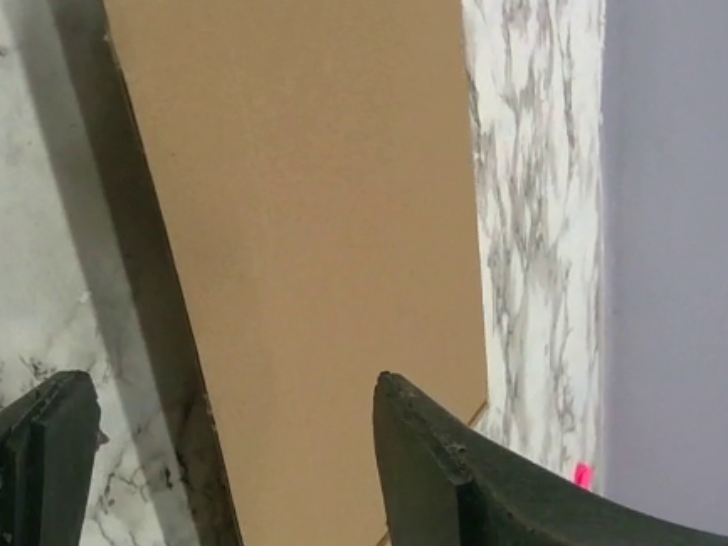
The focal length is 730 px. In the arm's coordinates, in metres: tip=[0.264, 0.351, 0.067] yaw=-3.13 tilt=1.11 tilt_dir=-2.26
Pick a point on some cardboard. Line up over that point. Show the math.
Cardboard: pixel (286, 37)
Going straight down, the gripper lands at: (73, 358)
Error right in the picture ≈ 0.041 m
Error up in the picture ≈ 0.078 m
Picture right, in the arm's axes = (cos(yaw), sin(yaw)) = (cos(-3.13), sin(-3.13)) = (-1.000, -0.012)
Picture up, in the arm's axes = (-sin(yaw), cos(yaw)) = (0.012, -1.000)
Move = error right × picture right + error up × picture up = 0.041 × (-1.000, -0.012) + 0.078 × (0.012, -1.000) = (-0.040, -0.078) m
New position = tip + move = (0.264, 0.351) + (-0.040, -0.078) = (0.224, 0.273) m
Length of the move = √((-0.040)² + (-0.078)²) = 0.088 m
Already lined up (within 0.02 m)? 0.088 ≥ 0.02, so no
